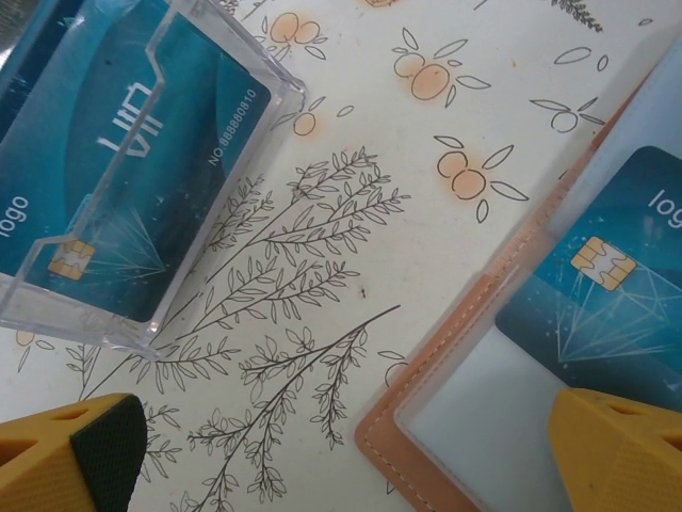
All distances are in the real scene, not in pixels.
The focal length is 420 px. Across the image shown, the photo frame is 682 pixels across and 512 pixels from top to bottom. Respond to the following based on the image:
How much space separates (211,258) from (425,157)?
77mm

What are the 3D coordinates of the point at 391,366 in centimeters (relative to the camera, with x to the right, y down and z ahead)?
(1.5, 3.1, 11.8)

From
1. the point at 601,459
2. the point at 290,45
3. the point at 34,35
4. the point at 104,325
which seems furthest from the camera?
the point at 290,45

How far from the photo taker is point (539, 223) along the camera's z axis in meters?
0.11

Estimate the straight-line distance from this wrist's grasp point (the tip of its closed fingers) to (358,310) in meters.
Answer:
0.04

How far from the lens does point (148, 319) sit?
0.13 meters

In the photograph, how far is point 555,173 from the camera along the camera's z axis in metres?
0.12

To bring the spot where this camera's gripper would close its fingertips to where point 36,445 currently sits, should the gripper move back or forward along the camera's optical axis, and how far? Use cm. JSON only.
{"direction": "back", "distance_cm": 2.4}

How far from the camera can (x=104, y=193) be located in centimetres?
12.0

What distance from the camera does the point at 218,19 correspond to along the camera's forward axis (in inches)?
5.24

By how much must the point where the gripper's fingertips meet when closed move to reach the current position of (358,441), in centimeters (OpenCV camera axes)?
(0.4, 1.6, 2.3)

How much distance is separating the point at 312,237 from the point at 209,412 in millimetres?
64

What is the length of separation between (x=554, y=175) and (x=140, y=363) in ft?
0.47

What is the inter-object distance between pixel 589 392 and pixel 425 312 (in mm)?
44

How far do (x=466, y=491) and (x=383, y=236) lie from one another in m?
0.07

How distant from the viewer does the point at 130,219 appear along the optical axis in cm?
12.5

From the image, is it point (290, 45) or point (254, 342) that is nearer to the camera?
point (254, 342)

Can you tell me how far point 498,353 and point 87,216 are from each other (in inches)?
4.72

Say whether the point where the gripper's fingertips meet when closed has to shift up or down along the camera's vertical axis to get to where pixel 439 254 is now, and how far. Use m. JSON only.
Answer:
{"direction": "up", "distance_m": 0.035}

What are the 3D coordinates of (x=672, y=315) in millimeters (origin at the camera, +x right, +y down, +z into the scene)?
(73, 13, 90)

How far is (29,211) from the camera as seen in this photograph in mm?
113

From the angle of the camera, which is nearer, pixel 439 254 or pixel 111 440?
pixel 111 440

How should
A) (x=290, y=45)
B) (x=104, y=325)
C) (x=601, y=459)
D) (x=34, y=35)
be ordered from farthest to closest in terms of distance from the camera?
(x=290, y=45) → (x=104, y=325) → (x=34, y=35) → (x=601, y=459)

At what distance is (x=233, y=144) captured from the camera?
0.445 ft

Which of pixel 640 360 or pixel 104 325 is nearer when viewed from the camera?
pixel 640 360

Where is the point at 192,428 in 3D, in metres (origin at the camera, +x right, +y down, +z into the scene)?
(-0.045, 0.054, 0.131)

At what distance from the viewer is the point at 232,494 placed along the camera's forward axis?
4.85 inches
